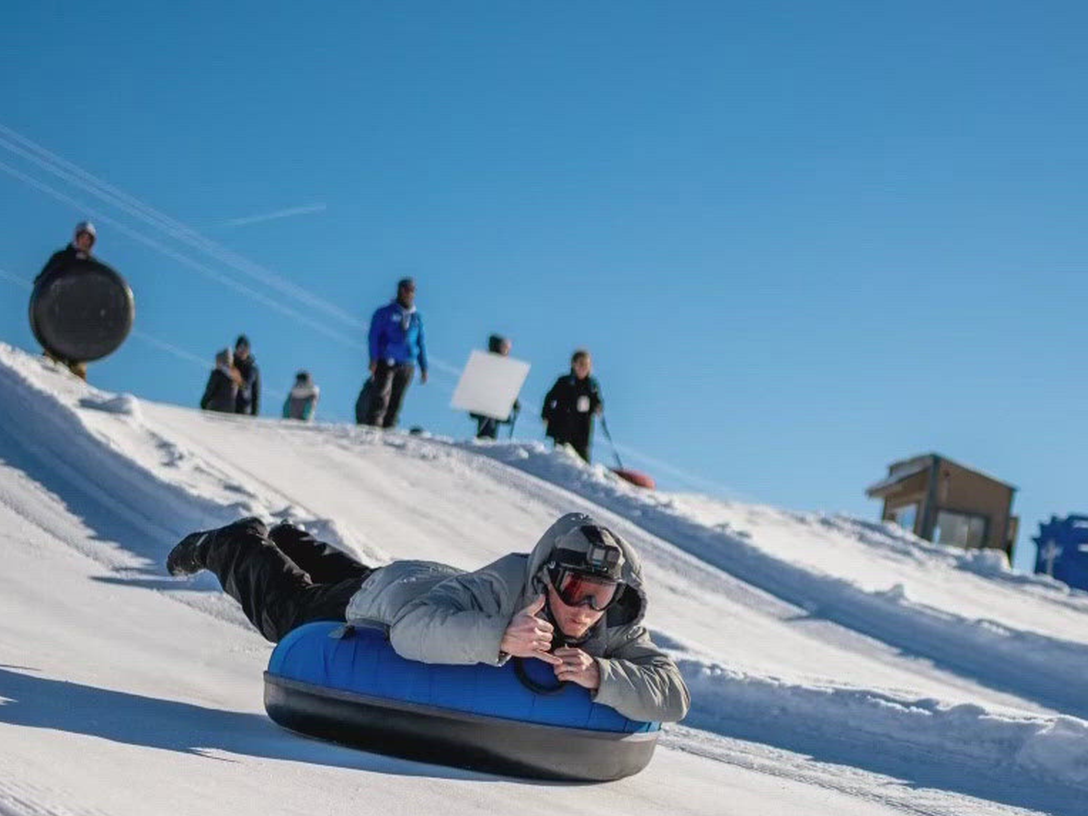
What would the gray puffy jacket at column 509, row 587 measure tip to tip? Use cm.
84.9 centimetres

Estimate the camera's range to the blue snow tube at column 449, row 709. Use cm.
399.4 centimetres

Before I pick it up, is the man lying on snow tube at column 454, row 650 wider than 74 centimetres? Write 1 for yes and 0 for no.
0

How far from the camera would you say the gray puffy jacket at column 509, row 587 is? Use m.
4.085 metres

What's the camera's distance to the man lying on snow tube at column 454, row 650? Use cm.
397.4 centimetres

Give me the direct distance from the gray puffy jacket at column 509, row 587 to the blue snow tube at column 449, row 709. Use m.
0.363 metres

